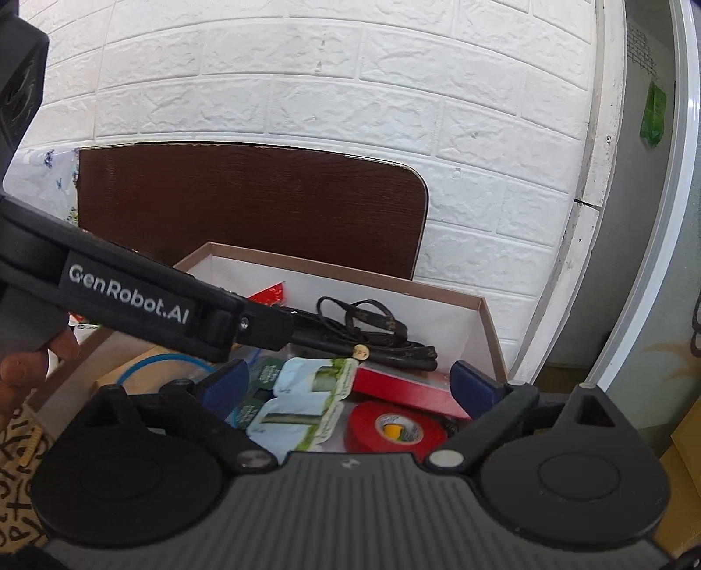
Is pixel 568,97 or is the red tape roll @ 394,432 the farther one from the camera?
pixel 568,97

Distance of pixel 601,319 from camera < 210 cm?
Yes.

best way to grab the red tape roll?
grip it by its outer rim

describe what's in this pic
A black gripper faces an open box holding a red tape roll, green and white packets and a black cable, with a dark brown panel and a white brick-pattern wall behind.

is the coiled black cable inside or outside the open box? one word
inside

